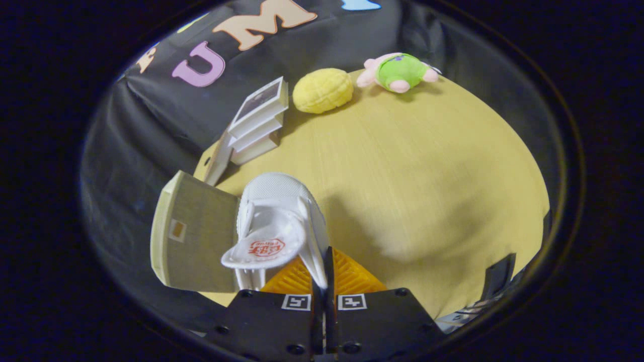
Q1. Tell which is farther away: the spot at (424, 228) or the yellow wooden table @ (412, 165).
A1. the yellow wooden table @ (412, 165)

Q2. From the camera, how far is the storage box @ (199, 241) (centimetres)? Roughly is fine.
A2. roughly 23 centimetres

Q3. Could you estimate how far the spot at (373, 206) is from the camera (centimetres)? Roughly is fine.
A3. roughly 23 centimetres

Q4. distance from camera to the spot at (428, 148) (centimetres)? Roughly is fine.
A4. roughly 24 centimetres

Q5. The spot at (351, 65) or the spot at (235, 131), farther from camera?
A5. the spot at (351, 65)

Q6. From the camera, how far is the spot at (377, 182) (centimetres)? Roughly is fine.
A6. roughly 25 centimetres

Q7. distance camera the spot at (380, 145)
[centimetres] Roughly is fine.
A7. roughly 28 centimetres

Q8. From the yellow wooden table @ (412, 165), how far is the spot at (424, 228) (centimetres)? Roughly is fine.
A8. roughly 11 centimetres

